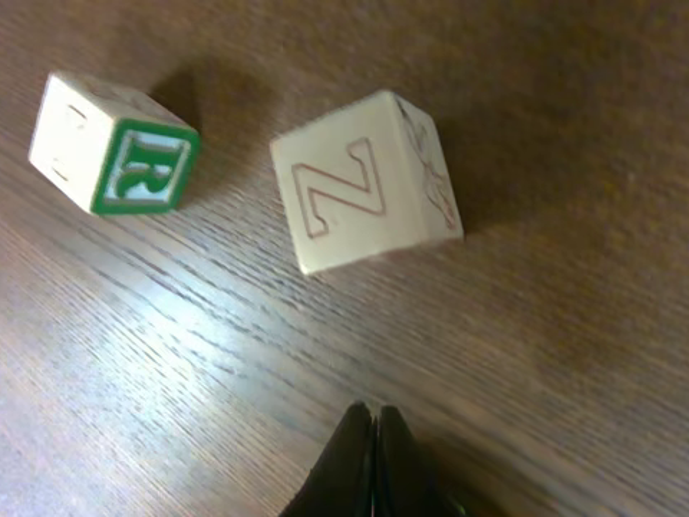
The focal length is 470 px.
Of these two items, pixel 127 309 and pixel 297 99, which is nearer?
pixel 297 99

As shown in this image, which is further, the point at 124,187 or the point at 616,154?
the point at 124,187

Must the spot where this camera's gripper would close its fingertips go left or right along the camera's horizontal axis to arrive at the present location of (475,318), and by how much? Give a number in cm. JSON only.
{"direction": "right", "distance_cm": 2.8}

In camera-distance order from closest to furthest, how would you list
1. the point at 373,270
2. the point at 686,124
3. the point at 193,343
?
the point at 686,124, the point at 373,270, the point at 193,343

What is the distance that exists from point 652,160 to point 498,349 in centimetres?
5.4

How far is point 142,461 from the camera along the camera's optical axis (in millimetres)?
179

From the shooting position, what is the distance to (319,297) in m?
0.136

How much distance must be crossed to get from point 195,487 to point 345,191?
130mm

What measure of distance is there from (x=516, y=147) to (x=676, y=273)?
0.143 ft

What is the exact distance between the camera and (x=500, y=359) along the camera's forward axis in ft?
0.369

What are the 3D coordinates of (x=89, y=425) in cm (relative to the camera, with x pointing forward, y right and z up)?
(19.3, -10.3, -6.8)

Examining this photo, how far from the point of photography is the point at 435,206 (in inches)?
3.80

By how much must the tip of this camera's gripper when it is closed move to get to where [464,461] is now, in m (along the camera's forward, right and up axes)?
(0.024, 0.026, -0.018)

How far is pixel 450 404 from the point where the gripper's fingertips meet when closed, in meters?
0.033

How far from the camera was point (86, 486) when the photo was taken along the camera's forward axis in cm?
19.8

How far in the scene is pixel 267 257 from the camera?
0.143 metres

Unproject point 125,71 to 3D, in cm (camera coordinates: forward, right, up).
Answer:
(16.5, -7.6, 6.5)

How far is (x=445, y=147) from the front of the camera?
114mm

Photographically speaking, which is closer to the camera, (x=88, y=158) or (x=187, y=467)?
(x=88, y=158)

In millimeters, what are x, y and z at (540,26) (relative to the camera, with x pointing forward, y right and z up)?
(102, 44, 52)

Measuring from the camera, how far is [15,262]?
0.207 metres

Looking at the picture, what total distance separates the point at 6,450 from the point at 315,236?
0.217m

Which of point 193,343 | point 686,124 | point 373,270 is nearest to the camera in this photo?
point 686,124

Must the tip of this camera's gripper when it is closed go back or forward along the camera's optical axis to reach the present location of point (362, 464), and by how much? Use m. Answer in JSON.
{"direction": "back", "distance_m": 0.026}

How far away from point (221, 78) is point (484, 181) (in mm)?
88

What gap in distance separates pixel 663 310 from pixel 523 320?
2.9cm

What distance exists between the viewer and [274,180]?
13.9 centimetres
